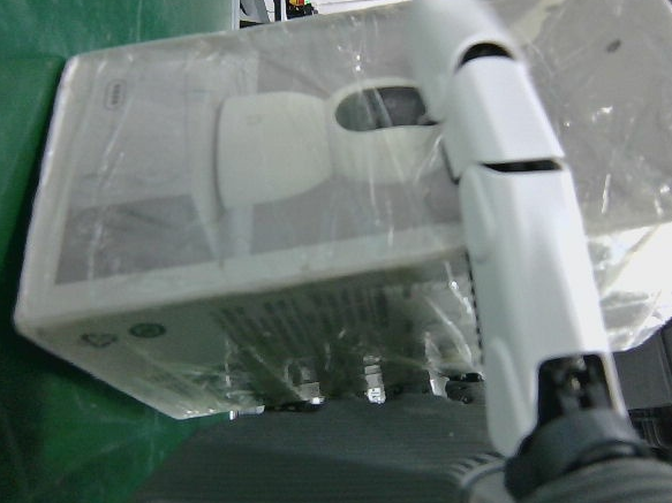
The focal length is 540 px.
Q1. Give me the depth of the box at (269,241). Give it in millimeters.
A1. 96

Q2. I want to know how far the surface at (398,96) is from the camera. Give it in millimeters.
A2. 110

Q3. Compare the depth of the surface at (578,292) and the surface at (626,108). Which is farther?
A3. surface at (626,108)

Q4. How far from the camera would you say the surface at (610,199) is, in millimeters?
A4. 94

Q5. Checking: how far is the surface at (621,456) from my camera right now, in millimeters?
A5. 63

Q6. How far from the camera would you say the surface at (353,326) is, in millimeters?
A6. 112

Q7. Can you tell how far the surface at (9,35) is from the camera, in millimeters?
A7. 114

